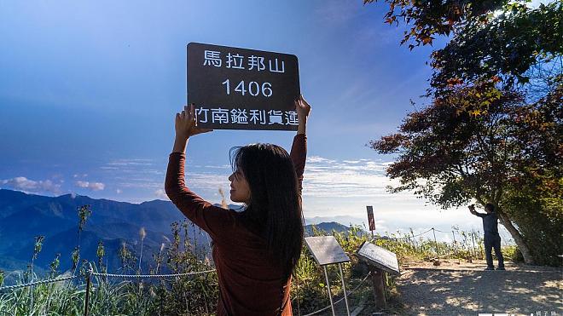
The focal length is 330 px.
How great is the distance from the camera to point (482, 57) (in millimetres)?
4484

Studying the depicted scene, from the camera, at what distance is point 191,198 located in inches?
52.4

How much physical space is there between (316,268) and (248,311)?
5.57 metres

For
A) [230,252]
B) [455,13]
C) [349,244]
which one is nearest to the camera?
[230,252]

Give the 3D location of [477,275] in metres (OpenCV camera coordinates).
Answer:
(4.01, 2.41, 6.79)

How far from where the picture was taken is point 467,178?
26.7ft

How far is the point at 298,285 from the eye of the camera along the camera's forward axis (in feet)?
19.4

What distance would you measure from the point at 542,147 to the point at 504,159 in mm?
814

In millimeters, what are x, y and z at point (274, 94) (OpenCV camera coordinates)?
(-60, -520, 2732)

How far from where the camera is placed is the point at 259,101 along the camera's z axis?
2.68 m

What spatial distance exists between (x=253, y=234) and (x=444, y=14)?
4.24 meters

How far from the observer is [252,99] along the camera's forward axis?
2660 millimetres

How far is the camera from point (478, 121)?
320 inches

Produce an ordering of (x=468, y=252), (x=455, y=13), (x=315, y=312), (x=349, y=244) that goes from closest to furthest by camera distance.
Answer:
(x=455, y=13) → (x=315, y=312) → (x=349, y=244) → (x=468, y=252)

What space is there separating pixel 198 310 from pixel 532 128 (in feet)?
26.2

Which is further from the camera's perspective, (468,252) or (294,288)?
(468,252)

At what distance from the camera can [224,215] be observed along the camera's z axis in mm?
1214

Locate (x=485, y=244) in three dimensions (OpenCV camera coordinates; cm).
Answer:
(467, 199, 758)

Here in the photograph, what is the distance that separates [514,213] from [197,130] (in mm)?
9461

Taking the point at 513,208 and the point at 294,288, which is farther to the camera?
the point at 513,208

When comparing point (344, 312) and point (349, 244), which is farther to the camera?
point (349, 244)

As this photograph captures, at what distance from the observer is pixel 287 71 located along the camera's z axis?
282cm

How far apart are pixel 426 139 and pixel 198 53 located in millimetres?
7435
